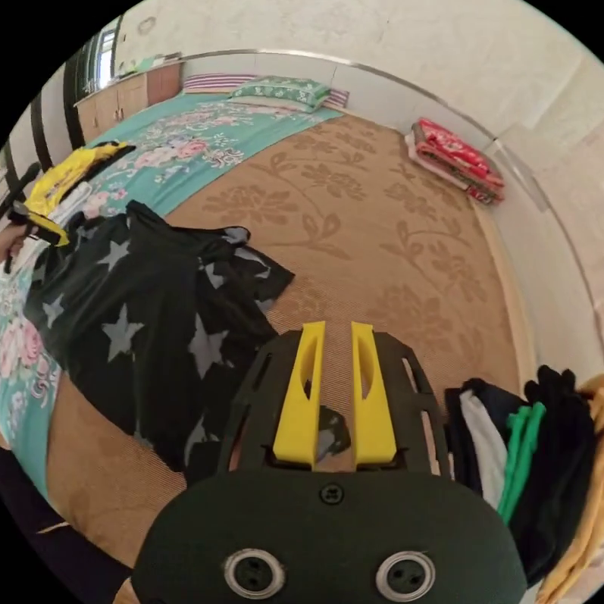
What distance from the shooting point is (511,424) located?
0.412ft

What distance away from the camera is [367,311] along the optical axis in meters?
0.341

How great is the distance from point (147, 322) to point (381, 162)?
0.836 metres

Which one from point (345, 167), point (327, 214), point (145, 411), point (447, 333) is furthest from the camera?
point (345, 167)

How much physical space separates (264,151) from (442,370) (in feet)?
2.378

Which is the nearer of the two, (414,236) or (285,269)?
(285,269)

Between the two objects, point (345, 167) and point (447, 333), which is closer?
point (447, 333)

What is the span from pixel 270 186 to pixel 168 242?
276mm

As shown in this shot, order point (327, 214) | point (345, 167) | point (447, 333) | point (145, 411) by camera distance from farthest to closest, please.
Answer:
point (345, 167), point (327, 214), point (447, 333), point (145, 411)

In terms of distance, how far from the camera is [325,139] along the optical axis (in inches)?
27.38

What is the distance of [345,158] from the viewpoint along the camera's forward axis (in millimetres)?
628

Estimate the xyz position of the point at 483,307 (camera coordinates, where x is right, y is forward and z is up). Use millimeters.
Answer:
(438, 401, 0)

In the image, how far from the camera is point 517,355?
0.346m

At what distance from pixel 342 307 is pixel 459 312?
0.904 ft

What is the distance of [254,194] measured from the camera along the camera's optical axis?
455 mm

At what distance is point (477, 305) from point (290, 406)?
53.8 cm

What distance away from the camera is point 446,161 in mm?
677

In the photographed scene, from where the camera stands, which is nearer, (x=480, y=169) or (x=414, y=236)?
(x=414, y=236)

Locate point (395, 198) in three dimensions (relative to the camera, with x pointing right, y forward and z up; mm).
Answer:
(256, 540, 305)

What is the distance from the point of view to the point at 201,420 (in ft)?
0.704

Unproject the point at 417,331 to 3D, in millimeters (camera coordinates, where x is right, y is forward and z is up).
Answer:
(202, 337, -49)

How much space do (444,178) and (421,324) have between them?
85.8cm

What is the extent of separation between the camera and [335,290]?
352 mm
